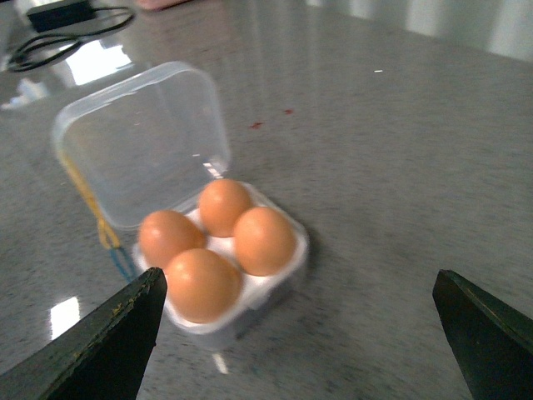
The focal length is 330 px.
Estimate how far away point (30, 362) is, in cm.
6.2
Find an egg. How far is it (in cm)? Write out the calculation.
Pixel: (204, 282)
Opposite edges: (174, 257), (227, 310)
Apparent span = √((227 - 174)² + (310 - 257)²) = 75 px
Real span ≈ 4.3 cm
Depth = focal length · real span / apparent span = 330 · 4.3 / 75 = 18.9 cm
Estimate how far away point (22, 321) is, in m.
0.252
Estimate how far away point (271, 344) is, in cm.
21.0
